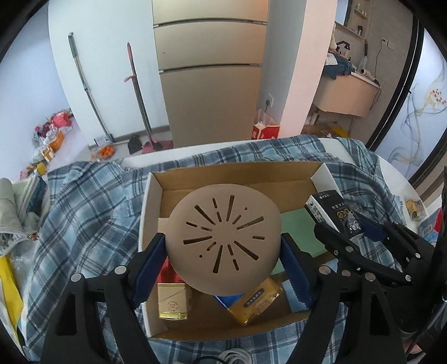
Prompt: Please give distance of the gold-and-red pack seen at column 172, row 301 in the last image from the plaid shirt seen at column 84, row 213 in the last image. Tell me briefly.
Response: My estimate is 0.177 m.

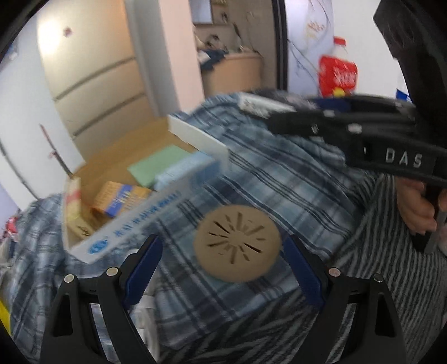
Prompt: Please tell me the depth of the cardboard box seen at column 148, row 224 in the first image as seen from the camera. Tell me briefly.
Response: 0.168 m or so.

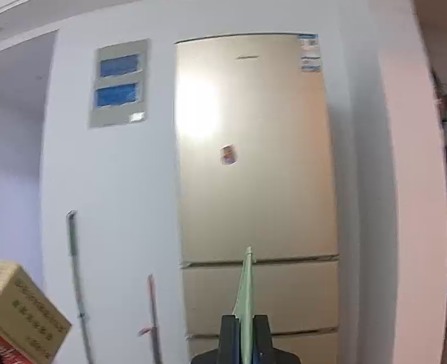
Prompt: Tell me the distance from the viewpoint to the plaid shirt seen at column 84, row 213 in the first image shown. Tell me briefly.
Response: The depth is 0.178 m.

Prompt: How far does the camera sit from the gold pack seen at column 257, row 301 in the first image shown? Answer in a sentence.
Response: The gold pack seen at column 257, row 301 in the first image shown sits about 0.141 m away.

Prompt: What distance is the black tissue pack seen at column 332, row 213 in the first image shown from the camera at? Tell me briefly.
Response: 0.143 m from the camera.

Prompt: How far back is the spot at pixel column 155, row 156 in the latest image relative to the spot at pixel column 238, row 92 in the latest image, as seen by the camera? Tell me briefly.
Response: Something like 0.538 m.

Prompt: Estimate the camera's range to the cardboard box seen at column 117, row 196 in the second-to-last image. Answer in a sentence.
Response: The camera is 0.204 m from the cardboard box seen at column 117, row 196 in the second-to-last image.

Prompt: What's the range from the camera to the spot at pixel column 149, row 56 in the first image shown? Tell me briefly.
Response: 0.883 m from the camera.

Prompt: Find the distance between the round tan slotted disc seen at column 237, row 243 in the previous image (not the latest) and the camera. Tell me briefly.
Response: About 0.150 m.

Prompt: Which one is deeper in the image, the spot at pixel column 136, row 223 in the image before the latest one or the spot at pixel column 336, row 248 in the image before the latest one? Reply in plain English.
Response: Looks like the spot at pixel column 136, row 223 in the image before the latest one.

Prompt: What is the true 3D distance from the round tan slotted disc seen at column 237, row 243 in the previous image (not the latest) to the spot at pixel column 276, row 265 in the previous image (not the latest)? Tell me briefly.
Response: It's about 0.044 m.

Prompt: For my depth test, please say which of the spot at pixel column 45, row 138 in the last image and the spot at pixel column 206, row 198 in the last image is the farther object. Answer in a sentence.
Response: The spot at pixel column 45, row 138 in the last image is the farther one.

